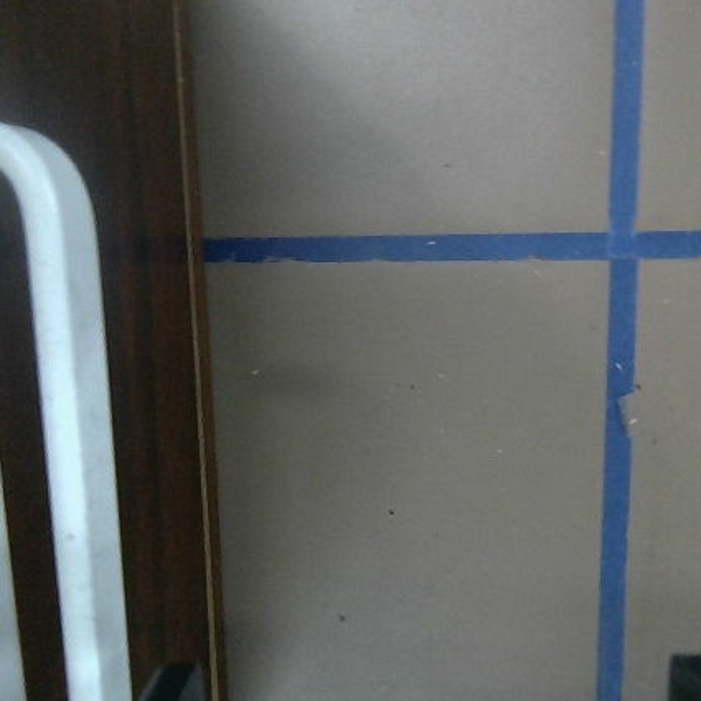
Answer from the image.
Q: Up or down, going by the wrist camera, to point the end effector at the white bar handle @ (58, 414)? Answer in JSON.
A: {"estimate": "up"}
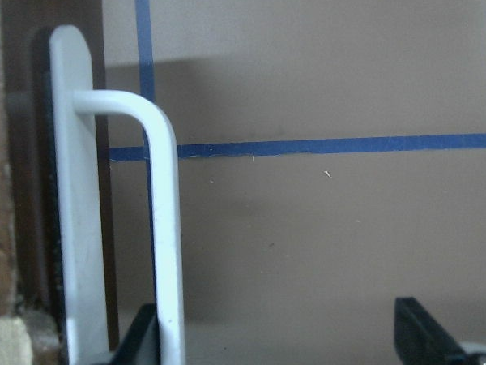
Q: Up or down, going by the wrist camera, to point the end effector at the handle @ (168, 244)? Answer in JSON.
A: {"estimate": "up"}
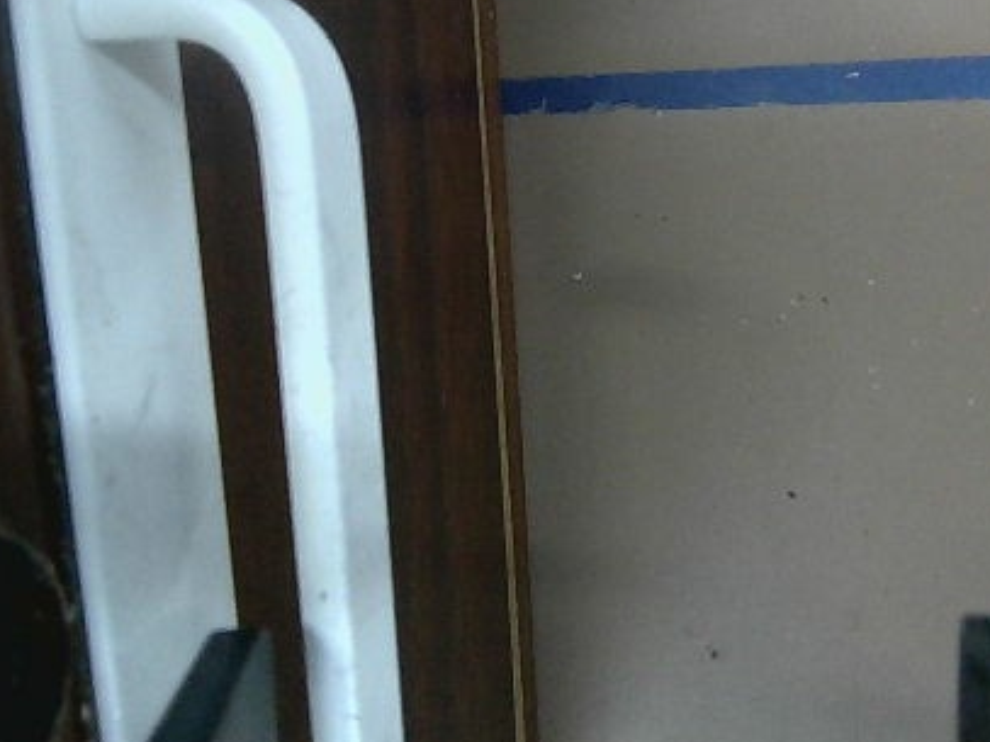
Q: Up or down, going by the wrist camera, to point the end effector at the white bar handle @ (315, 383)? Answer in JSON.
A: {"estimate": "up"}
